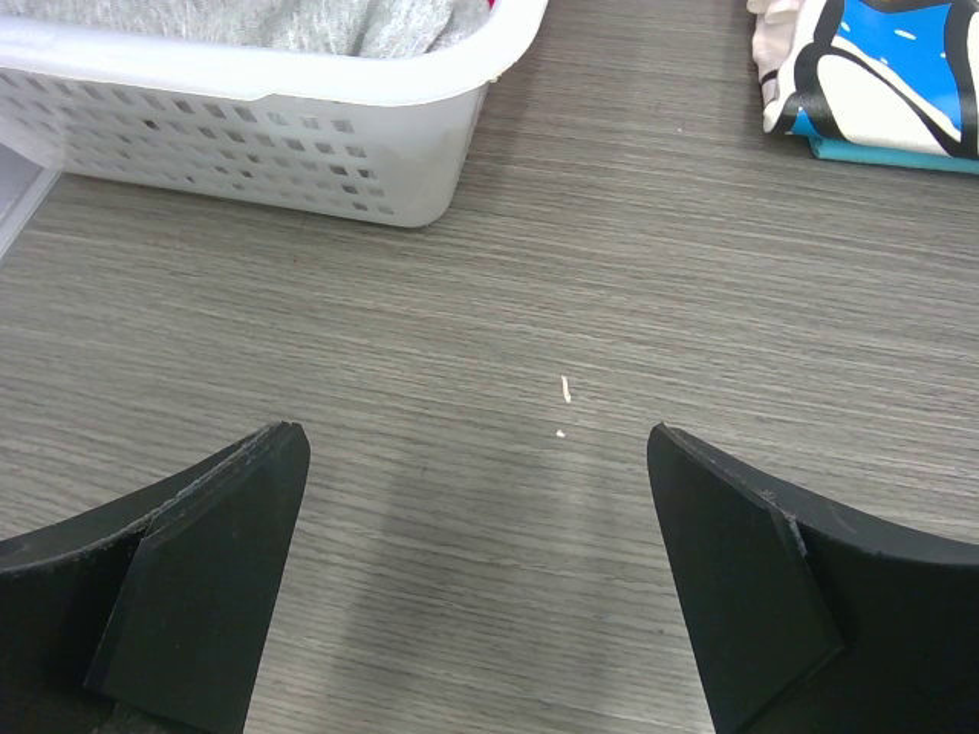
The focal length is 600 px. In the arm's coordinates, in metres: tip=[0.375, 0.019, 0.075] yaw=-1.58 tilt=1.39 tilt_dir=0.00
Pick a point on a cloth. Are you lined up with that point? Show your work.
Cloth: pixel (378, 29)
Going straight down, the gripper lands at: (484, 511)
Gap right in the picture ~ -0.031 m
Gap up in the picture ~ 0.128 m
Picture right, in the arm's axes = (cos(yaw), sin(yaw)) = (cos(-1.58), sin(-1.58)) = (-0.009, -1.000)
Picture up, in the arm's axes = (-sin(yaw), cos(yaw)) = (1.000, -0.009)
Move = gap right * picture right + gap up * picture up = -0.031 * (-0.009, -1.000) + 0.128 * (1.000, -0.009) = (0.128, 0.030) m
New position = tip + move = (0.375, 0.019) + (0.128, 0.030) = (0.503, 0.049) m
Distance to move = sqrt(0.128**2 + 0.030**2) = 0.131 m
Lined up (within 0.02 m)? 0.131 >= 0.02, so no
